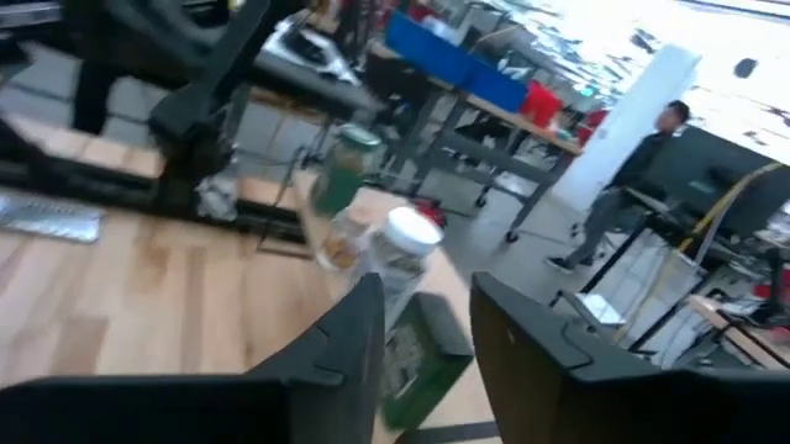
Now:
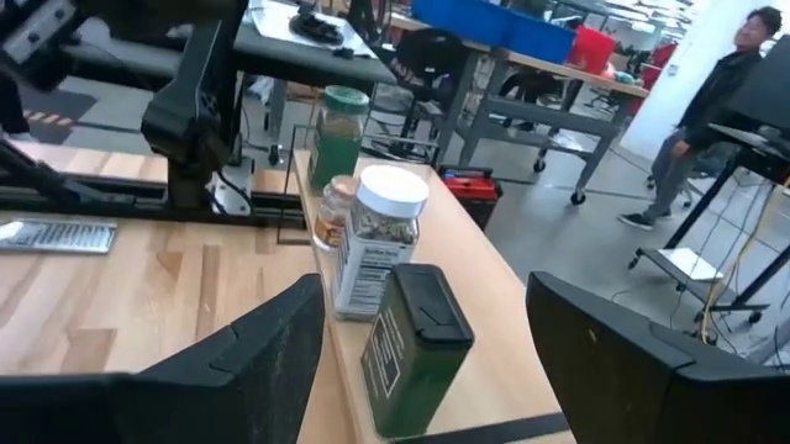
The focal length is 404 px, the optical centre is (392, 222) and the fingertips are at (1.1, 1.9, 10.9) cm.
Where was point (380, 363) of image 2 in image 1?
[392, 369]
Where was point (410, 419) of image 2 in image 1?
[412, 415]
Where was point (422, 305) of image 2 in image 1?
[440, 326]
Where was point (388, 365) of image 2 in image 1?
[400, 371]
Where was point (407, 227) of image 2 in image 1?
[419, 263]
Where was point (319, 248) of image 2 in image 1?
[320, 265]
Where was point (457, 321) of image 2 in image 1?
[464, 341]
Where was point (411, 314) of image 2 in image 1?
[431, 332]
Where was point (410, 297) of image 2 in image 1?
[431, 320]
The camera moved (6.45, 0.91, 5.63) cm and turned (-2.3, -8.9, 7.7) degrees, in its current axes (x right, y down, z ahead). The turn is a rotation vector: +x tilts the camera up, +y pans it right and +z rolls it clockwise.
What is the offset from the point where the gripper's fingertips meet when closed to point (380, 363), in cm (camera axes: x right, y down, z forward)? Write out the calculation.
In image 1: (392, 369)
Lens distortion: small
Without the rotation = (392, 369) rotated by (2.3, 8.9, -7.7) degrees = (473, 348)
Parallax in x = 473 - 380 = 93 px
Pixels from centre = 473 - 392 = 81 px
Depth = (focal length * move right - pixels from centre * move ahead) / parallax = (404 * 6.45 - 81 * 5.63) / 93 = (2605.8 - 456.03) / 93 = 2149.77 / 93 = 23.1 cm
Right of the camera = (x - centre x) * depth / focal length = (380 - 392) * 23.1 / 404 = -0.7 cm
Down from the camera = (y - centre y) * depth / focal length = (363 - 222) * 23.1 / 404 = 8.1 cm
Offset = (right, down, depth) - fingertips = (-0.7, 8.1, 23.1) - (1.1, 1.9, 10.9) = (-1.8, 6.2, 12.2) cm
Between the fingers? no
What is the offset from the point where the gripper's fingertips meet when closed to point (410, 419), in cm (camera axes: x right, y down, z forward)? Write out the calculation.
In image 1: (412, 415)
Lens distortion: small
Without the rotation = (412, 415) rotated by (2.3, 8.9, -7.7) degrees = (500, 391)
Parallax in x = 500 - 410 = 90 px
Pixels from centre = 500 - 392 = 108 px
Depth = (focal length * move right - pixels from centre * move ahead) / parallax = (404 * 6.45 - 108 * 5.63) / 90 = (2605.8 - 608.04) / 90 = 1997.76 / 90 = 22.2 cm
Right of the camera = (x - centre x) * depth / focal length = (410 - 392) * 22.2 / 404 = 1.0 cm
Down from the camera = (y - centre y) * depth / focal length = (419 - 222) * 22.2 / 404 = 10.8 cm
Offset = (right, down, depth) - fingertips = (1.0, 10.8, 22.2) - (1.1, 1.9, 10.9) = (-0.1, 8.9, 11.3) cm
Between the fingers? no
